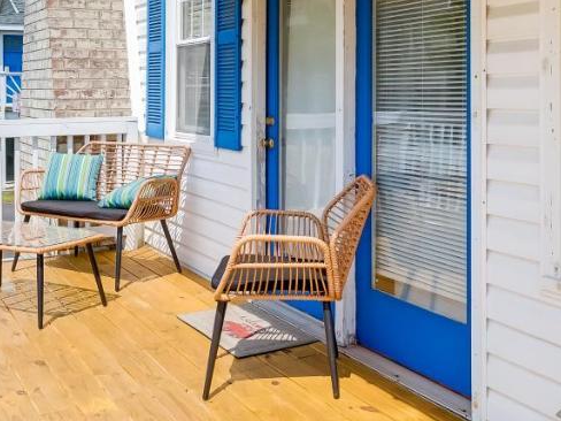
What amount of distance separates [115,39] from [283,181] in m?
3.10

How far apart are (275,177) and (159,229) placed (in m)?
2.00

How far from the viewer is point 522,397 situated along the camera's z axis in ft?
9.26

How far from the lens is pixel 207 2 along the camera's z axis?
5251 millimetres

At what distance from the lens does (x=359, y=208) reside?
132 inches

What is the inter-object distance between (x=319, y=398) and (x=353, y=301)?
70cm

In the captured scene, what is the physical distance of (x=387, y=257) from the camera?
3.69 metres

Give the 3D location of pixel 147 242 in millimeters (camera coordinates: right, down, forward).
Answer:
(-1103, 242, 6387)

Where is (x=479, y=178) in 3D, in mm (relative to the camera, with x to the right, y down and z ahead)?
(800, -131, 2924)

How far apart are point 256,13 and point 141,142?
7.28 ft

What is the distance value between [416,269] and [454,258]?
0.30 meters

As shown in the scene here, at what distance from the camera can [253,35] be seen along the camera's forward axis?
454 cm

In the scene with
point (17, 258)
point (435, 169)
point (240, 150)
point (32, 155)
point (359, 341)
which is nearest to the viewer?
point (435, 169)

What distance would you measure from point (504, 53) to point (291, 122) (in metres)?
1.83

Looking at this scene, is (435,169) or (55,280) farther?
(55,280)

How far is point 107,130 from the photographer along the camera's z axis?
635 centimetres

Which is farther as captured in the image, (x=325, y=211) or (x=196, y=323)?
(x=196, y=323)

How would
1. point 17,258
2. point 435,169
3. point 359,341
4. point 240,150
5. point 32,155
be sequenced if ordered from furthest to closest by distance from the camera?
point 32,155 → point 17,258 → point 240,150 → point 359,341 → point 435,169

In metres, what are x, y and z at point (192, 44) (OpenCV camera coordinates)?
(-0.66, -1.26, 5.50)

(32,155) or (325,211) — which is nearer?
(325,211)

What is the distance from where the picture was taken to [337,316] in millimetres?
3985

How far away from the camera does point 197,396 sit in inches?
135

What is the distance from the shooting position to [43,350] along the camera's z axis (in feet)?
13.3
